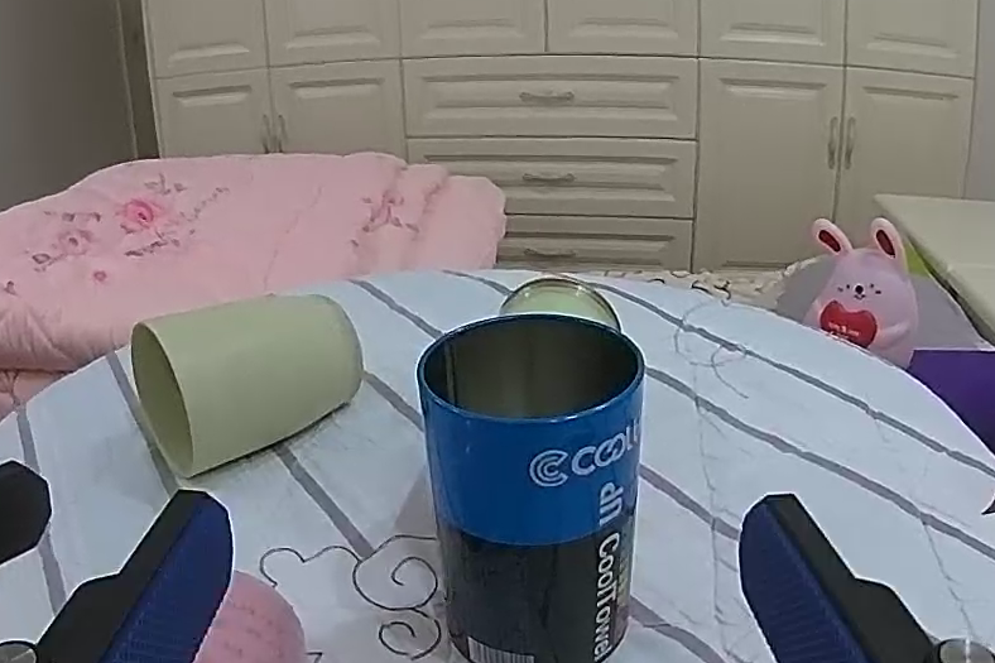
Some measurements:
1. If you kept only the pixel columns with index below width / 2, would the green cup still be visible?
yes
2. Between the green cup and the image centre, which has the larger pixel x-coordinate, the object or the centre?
the centre
